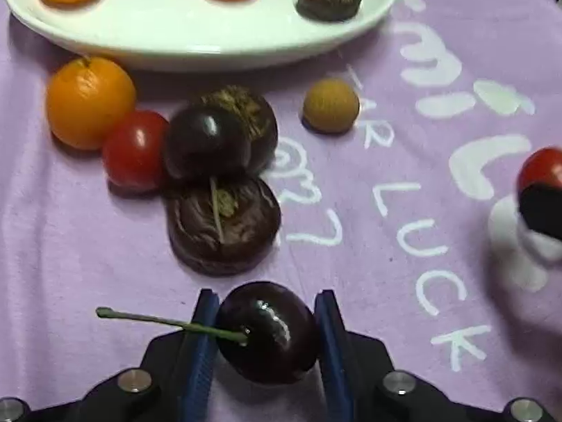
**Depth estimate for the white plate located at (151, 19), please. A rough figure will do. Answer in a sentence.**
The distance between the lens and the white plate located at (151, 19) is 23 cm.

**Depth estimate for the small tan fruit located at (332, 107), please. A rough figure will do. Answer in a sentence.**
The distance between the lens and the small tan fruit located at (332, 107) is 19 cm.

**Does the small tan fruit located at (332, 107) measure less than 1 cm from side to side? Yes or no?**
no

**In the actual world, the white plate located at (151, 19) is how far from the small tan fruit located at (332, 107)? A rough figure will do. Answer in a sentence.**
Between the white plate located at (151, 19) and the small tan fruit located at (332, 107), the distance is 12 cm.

